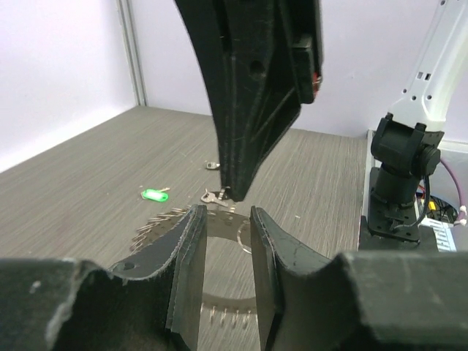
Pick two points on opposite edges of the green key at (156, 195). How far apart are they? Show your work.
Actual size ≈ 5.2 cm
Edge pixels: (141, 192), (168, 198)
Size in the image = √((168 − 141)² + (198 − 192)²) = 28 px
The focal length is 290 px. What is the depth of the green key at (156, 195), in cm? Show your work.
Distance = focal length × actual size ÷ size in the image = 290 × 5.2 ÷ 28 = 53.9 cm
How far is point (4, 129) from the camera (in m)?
0.609
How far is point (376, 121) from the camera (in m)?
0.715
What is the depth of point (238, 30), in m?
0.134
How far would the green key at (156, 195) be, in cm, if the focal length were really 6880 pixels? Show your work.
Distance = focal length × actual size ÷ size in the image = 6880 × 5.2 ÷ 28 = 1277.7 cm
